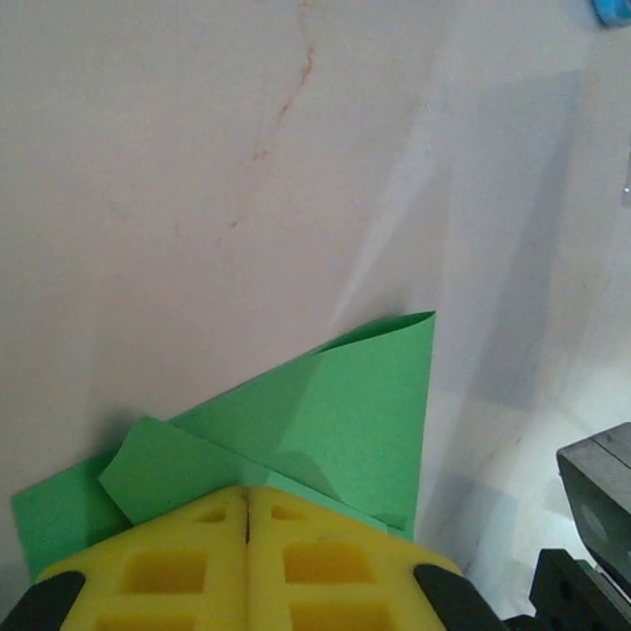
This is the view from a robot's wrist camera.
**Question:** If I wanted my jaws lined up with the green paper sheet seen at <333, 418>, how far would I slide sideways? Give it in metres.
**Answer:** 0.017 metres right.

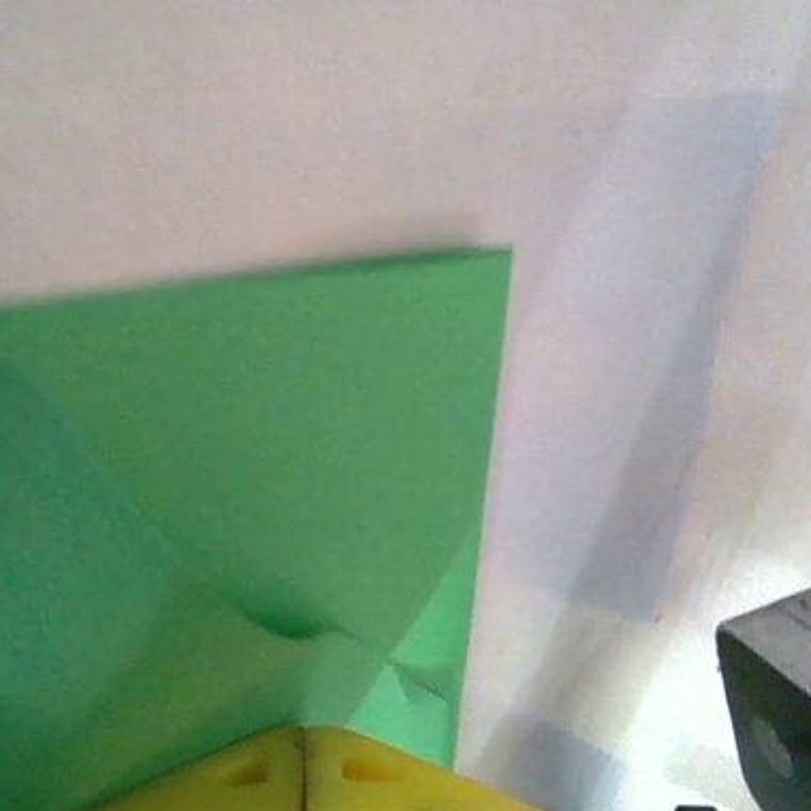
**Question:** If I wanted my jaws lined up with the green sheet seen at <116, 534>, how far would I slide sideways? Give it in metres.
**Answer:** 0.016 metres left.

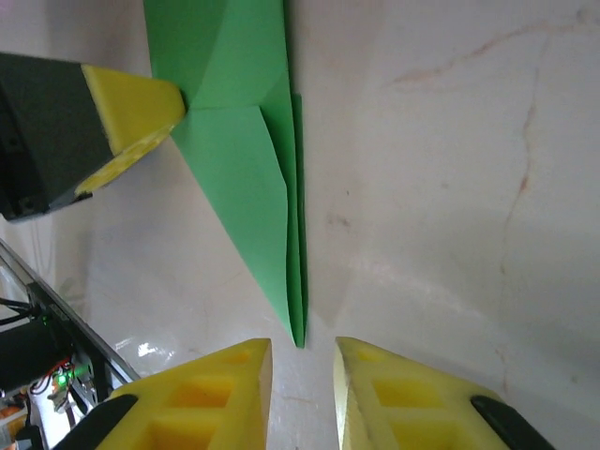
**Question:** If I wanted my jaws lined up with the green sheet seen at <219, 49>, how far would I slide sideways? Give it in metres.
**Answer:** 0.034 metres left.

